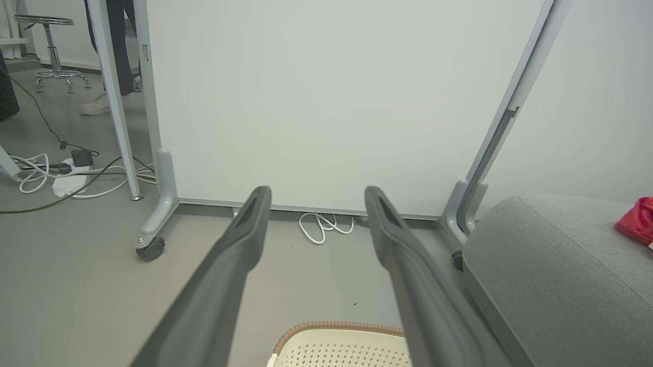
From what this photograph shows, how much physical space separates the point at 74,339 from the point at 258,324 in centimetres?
35.6

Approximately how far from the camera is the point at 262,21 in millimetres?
568

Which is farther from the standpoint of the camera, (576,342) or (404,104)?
(404,104)

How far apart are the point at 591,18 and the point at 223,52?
3.159ft

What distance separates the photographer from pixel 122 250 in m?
0.650

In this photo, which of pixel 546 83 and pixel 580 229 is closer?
pixel 580 229

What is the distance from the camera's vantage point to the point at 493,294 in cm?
55.2

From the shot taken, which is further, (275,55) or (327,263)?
(327,263)

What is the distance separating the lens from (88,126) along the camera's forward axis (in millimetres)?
1268

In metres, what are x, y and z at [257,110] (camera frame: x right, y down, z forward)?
(-0.186, -0.177, 0.664)

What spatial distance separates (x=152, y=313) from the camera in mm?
524

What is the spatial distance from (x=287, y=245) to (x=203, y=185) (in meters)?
0.318

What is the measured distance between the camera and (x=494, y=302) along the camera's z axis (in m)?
0.544

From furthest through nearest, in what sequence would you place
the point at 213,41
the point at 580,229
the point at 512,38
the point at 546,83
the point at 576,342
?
the point at 546,83 → the point at 512,38 → the point at 213,41 → the point at 580,229 → the point at 576,342

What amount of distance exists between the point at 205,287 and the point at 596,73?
1.088 metres

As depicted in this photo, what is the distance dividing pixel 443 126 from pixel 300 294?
2.038 ft

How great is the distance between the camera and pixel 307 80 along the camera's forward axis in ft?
2.098

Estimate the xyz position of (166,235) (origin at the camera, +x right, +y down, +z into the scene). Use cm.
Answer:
(-47.5, 17.3, 72.3)

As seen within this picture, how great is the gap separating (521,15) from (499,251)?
1.965 feet

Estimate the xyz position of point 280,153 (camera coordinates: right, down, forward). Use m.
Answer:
(-0.135, -0.068, 0.731)

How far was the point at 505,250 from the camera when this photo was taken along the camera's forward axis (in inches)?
21.26

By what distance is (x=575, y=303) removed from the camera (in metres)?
0.386

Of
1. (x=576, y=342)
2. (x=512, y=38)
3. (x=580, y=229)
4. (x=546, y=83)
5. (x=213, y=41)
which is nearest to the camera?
(x=576, y=342)
